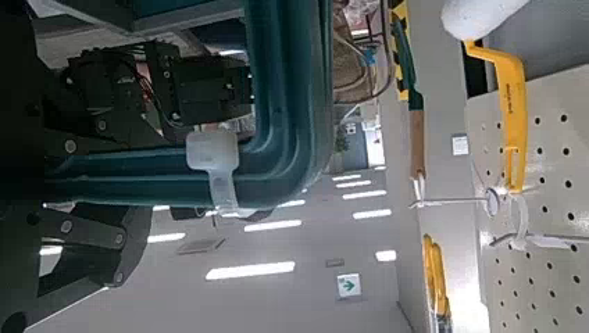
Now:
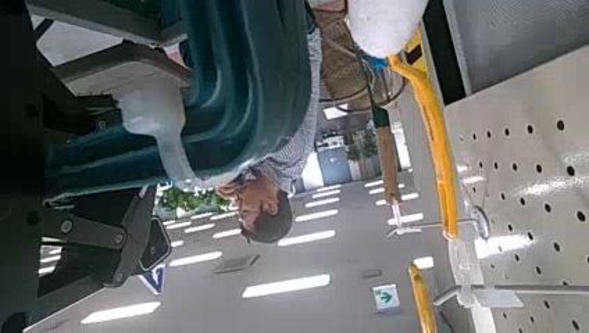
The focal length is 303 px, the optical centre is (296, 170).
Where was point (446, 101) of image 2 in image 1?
[470, 95]
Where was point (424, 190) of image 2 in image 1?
[395, 187]
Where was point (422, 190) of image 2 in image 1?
[392, 187]
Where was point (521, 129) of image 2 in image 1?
[553, 119]
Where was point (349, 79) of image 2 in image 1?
[340, 71]
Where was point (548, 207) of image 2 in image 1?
[568, 183]
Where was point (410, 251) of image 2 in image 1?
[375, 244]
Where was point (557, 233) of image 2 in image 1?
[574, 204]
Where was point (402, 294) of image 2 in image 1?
[364, 284]
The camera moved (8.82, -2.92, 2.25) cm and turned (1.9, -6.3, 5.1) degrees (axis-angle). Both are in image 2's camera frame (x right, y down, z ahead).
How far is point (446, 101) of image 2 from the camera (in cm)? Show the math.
Same point in image 1: (470, 95)
Lens distortion: small
Without the rotation = (470, 95) rotated by (-1.9, 6.3, -5.1) degrees = (508, 83)
Disparity in x = 508 − 446 = 62 px
Pixels from centre = 508 − 296 = 212 px
Depth = (focal length × move right − pixels from centre × move ahead) ÷ disparity = (303 × 8.82 − 212 × 2.25) ÷ 62 = (2672.46 − 477) ÷ 62 = 2195.46 ÷ 62 = 35.4 cm
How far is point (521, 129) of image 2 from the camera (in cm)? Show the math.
Same point in image 1: (553, 119)
Lens distortion: small
Without the rotation = (553, 119) rotated by (-1.9, 6.3, -5.1) degrees = (608, 98)
Disparity in x = 608 − 521 = 87 px
Pixels from centre = 608 − 296 = 312 px
Depth = (focal length × move right − pixels from centre × move ahead) ÷ disparity = (303 × 8.82 − 312 × 2.25) ÷ 87 = (2672.46 − 702) ÷ 87 = 1970.46 ÷ 87 = 22.6 cm
